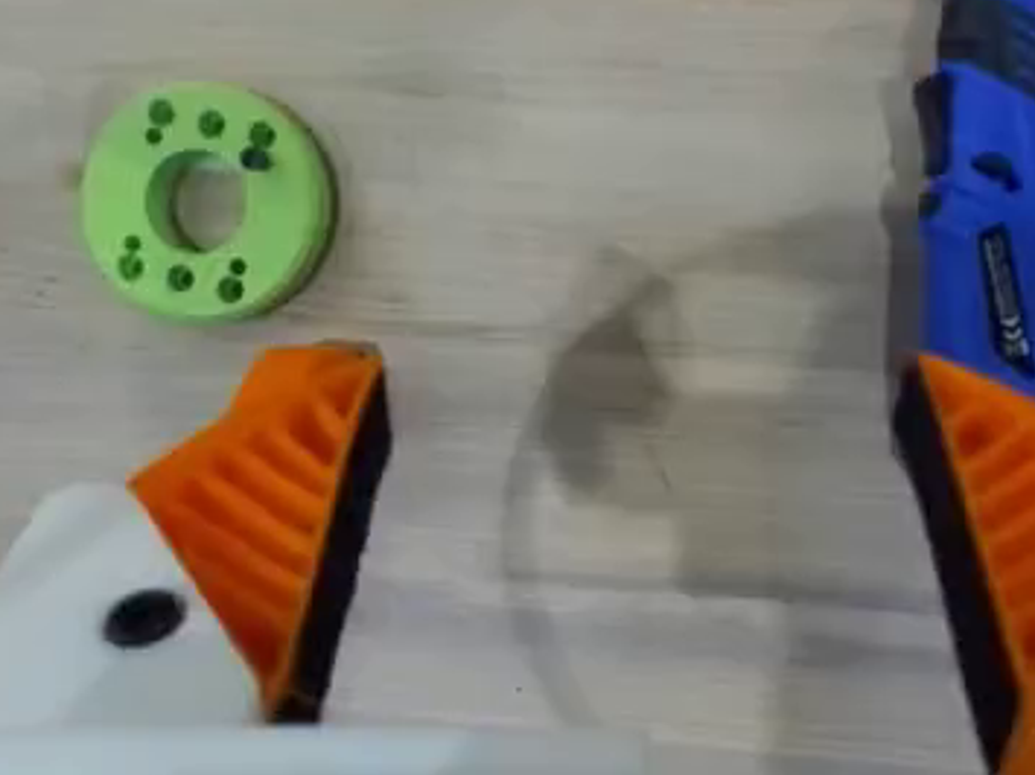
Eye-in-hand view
Not the length, the width: how wide is the green disc?
=> 9.1 cm
If I'm looking through this camera, how far away is the green disc?
=> 38.6 cm
